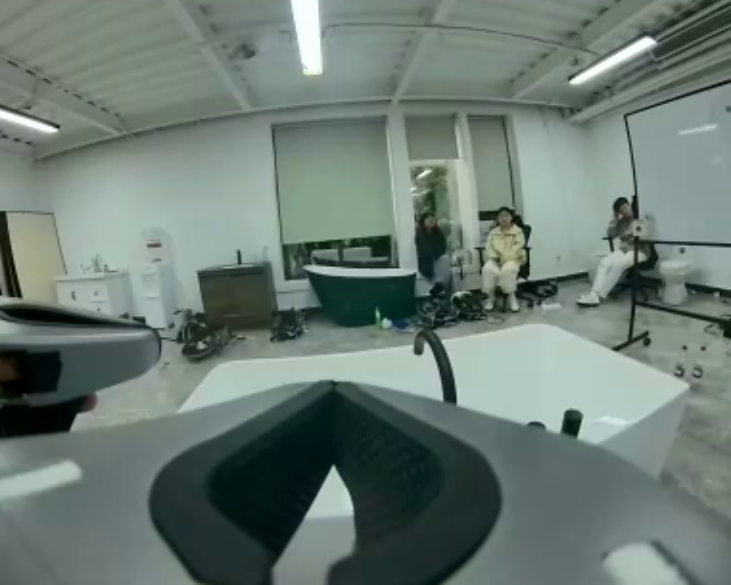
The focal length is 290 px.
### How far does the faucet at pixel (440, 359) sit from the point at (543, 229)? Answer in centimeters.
417.8 centimeters

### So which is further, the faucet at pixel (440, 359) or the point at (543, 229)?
The point at (543, 229)

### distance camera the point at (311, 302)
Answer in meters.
3.686 meters

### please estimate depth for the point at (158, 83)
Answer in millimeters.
2085 millimeters

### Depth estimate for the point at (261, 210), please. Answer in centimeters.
335.0 centimeters

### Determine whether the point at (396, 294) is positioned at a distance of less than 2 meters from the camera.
No

